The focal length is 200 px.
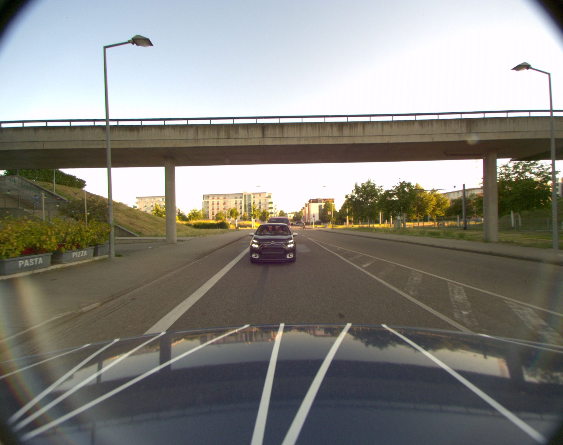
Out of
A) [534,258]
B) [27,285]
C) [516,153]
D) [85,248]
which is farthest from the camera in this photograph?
[516,153]

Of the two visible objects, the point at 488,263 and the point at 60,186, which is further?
the point at 60,186

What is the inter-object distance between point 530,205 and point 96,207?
1535 inches

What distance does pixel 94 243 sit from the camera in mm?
7392

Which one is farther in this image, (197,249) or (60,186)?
(60,186)

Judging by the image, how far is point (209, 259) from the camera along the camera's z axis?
29.3 ft

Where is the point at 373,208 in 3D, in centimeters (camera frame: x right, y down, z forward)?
(1283, -225, 2805)

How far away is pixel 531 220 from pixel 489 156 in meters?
27.0

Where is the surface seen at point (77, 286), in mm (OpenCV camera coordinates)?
(-5207, 1569, 5016)

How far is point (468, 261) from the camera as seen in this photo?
8.12m

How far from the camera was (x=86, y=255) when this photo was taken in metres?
7.01

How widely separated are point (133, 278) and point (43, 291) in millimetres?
1691

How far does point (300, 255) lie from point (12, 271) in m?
8.98

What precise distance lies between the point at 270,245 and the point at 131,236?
16.7 metres

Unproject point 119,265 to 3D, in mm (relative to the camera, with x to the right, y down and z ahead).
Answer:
(-5939, 1500, 7215)

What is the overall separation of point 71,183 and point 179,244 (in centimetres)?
1967

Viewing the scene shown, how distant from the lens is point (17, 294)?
175 inches

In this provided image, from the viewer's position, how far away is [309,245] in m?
13.3

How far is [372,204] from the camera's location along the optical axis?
91.1ft

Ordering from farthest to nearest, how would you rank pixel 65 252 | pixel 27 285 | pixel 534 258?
pixel 534 258
pixel 65 252
pixel 27 285

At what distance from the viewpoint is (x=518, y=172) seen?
2261 centimetres

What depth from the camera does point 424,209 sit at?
47281 mm

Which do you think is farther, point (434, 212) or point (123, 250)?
point (434, 212)
